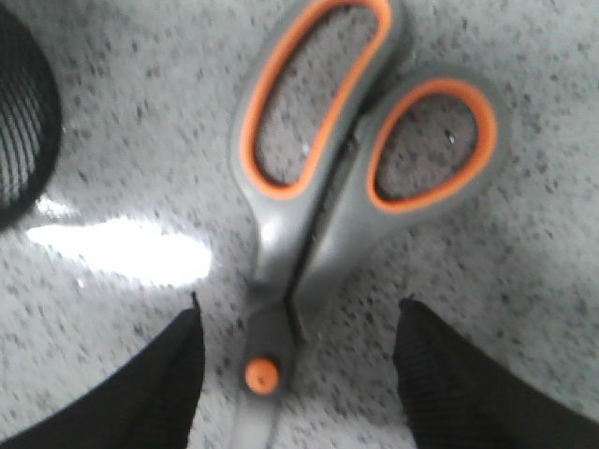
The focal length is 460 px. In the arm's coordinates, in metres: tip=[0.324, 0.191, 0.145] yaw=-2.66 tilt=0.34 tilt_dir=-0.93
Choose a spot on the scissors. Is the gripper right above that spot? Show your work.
Scissors: at (300, 270)
Spot straight below the gripper: (308, 316)
Gap right in the image ≈ -0.002 m
Gap up in the image ≈ 0.014 m
Image right, in the arm's axes = (cos(yaw), sin(yaw)) = (cos(-2.66), sin(-2.66)) = (-0.886, -0.463)
Image up, in the arm's axes = (-sin(yaw), cos(yaw)) = (0.463, -0.886)
Move = gap right × image right + gap up × image up = -0.002 × (-0.886, -0.463) + 0.014 × (0.463, -0.886) = (0.008, -0.011) m
Goal = tip + move = (0.324, 0.191) + (0.008, -0.011) = (0.332, 0.180) m
Length of the move = √(0.008² + (-0.011)²) = 0.014 m
Lined up (within 0.02 m)? 0.014 < 0.02, so yes
